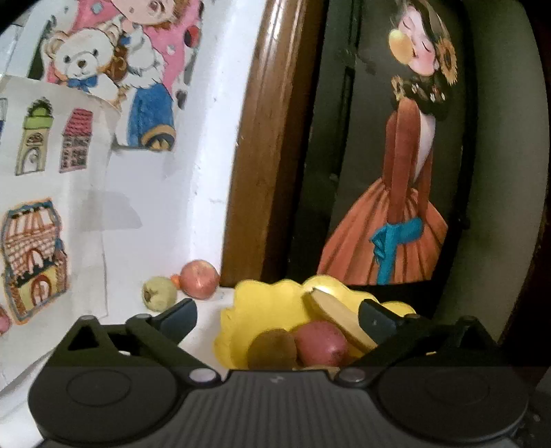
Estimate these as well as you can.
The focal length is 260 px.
Has pixel (127,137) got more than 6 inches of space between it and the camera? True or false?
True.

distance camera pixel (240,197)
It's about 17.0 inches away.

Work out how far pixel (266,352) is from the camera's viewpoint.
I'd estimate 9.4 inches.

camera to pixel (344,313) distance pls
Roughly 10.9 inches.

what depth is pixel (255,335) at
10.1 inches.

Does pixel (326,315) lie beyond 14 inches of the camera? True or false?
False.

What depth would a depth sensor at the camera report for pixel (382,335)?
Its depth is about 4.2 inches.

